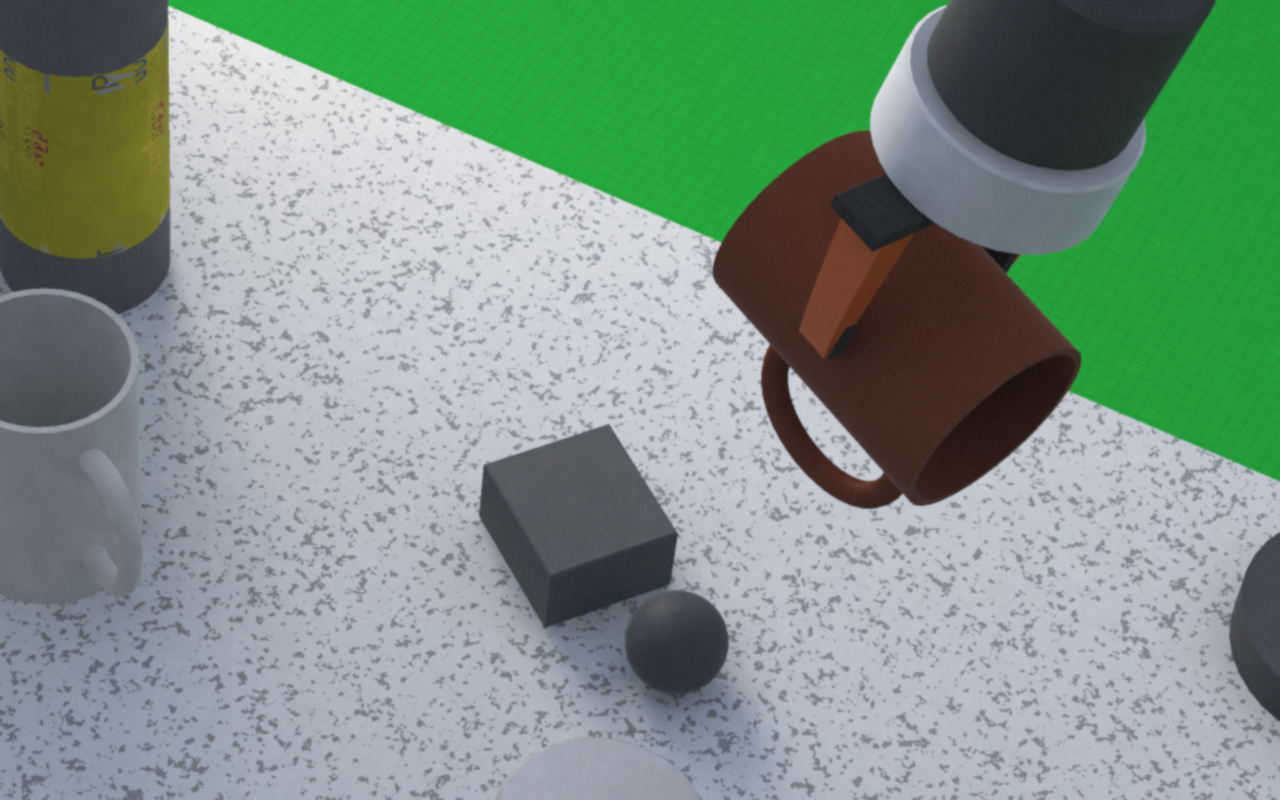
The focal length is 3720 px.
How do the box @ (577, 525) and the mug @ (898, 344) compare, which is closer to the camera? mug
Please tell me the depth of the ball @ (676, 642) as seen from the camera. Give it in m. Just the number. 1.51
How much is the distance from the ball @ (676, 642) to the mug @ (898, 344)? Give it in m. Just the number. 0.30
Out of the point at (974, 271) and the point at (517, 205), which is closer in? point at (974, 271)
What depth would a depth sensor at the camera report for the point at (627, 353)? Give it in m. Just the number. 1.66
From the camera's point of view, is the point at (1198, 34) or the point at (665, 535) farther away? point at (1198, 34)
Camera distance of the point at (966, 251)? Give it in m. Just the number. 1.26
